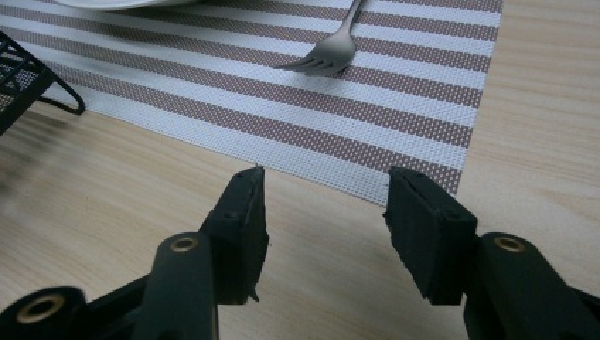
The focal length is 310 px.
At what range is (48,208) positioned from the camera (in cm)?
15.5

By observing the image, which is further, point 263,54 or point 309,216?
point 263,54

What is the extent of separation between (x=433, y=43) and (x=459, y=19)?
0.076 feet

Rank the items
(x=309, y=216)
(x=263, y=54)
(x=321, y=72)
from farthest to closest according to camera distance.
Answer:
(x=263, y=54), (x=321, y=72), (x=309, y=216)

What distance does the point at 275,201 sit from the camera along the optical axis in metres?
0.135

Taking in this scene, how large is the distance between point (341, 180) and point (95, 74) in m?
0.181

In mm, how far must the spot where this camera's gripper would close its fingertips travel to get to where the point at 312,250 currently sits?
28

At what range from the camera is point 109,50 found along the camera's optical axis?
21.2cm

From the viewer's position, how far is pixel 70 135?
178 millimetres

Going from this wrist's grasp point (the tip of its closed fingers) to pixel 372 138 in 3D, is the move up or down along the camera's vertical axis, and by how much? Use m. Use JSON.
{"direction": "up", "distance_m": 0.021}

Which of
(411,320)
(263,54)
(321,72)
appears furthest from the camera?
(263,54)

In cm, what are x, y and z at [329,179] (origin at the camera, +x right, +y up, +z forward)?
(1.3, -0.4, 13.6)

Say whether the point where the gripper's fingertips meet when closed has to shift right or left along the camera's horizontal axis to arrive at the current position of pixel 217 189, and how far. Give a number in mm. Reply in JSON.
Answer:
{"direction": "left", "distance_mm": 47}

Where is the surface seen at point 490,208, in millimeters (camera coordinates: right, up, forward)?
(74, -15, 118)

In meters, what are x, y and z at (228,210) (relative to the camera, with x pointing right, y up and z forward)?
(-0.017, -0.010, 0.073)

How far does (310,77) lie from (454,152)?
0.082 meters

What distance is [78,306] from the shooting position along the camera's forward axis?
2.14 inches

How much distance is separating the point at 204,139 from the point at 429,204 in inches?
4.70

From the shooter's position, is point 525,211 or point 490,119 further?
point 490,119

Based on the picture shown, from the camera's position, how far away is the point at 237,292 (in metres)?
0.071

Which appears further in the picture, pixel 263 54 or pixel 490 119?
pixel 263 54

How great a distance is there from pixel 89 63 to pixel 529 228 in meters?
0.266

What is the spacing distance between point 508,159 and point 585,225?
34 mm

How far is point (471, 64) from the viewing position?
152 millimetres

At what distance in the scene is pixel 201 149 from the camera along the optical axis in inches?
6.14

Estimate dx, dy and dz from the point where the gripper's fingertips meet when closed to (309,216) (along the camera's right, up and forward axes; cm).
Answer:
(-0.5, -1.3, 1.7)

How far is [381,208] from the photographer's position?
0.125 m
